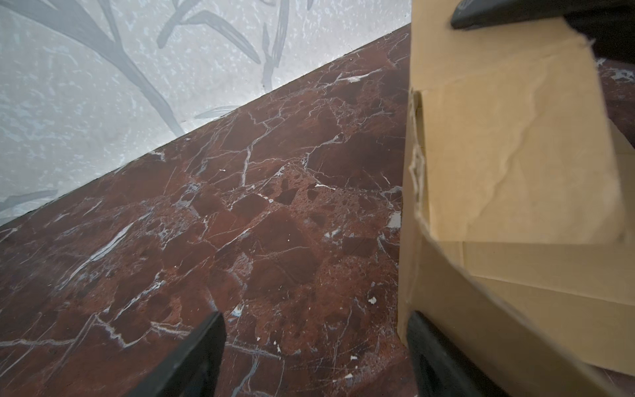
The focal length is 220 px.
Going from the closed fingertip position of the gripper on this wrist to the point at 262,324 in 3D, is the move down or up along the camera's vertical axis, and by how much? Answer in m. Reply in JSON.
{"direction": "down", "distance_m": 0.054}

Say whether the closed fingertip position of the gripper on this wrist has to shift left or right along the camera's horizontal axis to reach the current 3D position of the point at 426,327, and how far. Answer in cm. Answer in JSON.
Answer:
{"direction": "right", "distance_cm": 4.1}

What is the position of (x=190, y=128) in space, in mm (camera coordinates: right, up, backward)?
(-264, 134, -466)

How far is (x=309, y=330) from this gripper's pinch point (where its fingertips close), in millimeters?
105

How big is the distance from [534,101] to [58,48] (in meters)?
0.546

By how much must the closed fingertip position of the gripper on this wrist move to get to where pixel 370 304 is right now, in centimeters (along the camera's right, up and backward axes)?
(4.6, -3.3, -9.2)

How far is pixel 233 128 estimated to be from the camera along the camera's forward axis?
1.331 ft

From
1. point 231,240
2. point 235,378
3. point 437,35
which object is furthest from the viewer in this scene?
point 231,240

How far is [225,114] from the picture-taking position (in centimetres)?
44.1

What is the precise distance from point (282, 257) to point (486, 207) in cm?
19.0

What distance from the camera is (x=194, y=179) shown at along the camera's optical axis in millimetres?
342

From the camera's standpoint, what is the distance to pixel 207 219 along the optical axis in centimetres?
28.6

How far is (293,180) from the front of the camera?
29.4cm

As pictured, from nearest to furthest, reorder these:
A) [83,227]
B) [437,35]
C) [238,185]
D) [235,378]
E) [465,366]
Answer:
[465,366] → [437,35] → [235,378] → [238,185] → [83,227]

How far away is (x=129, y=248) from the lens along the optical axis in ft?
0.940

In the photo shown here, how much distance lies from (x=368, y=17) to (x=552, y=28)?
53.3 cm

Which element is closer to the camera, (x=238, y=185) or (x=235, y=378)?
(x=235, y=378)

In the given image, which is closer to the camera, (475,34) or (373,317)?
(475,34)

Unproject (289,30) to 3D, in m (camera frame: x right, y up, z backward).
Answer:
(-0.054, 0.313, -0.447)

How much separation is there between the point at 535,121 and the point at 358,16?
1.794 feet

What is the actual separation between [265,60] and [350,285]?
446 millimetres

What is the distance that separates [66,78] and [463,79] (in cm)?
53.5

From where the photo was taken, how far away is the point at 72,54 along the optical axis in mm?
336

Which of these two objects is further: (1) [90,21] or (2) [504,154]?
(1) [90,21]

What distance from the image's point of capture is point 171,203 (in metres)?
0.322

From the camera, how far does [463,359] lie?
67 millimetres

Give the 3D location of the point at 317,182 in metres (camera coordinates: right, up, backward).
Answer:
(0.002, 0.018, -0.282)
